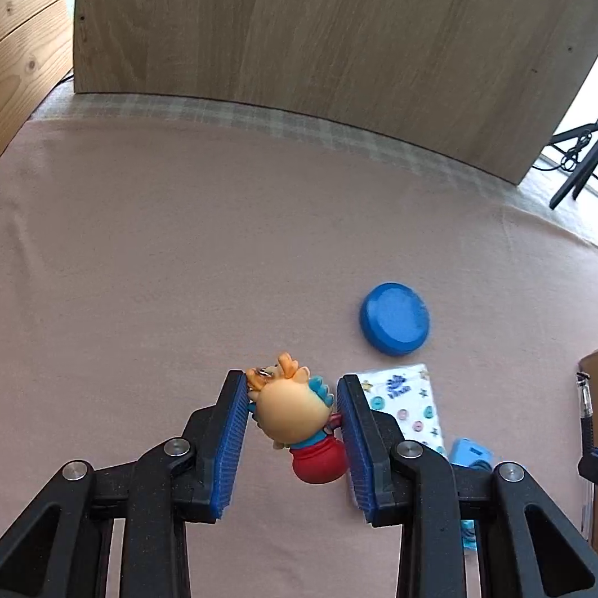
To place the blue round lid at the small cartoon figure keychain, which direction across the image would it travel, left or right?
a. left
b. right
a
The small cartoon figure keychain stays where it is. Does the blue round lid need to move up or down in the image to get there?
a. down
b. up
a
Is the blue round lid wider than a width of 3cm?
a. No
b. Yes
b
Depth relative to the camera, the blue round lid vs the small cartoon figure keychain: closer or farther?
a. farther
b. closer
a
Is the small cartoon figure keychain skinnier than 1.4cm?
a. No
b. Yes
a
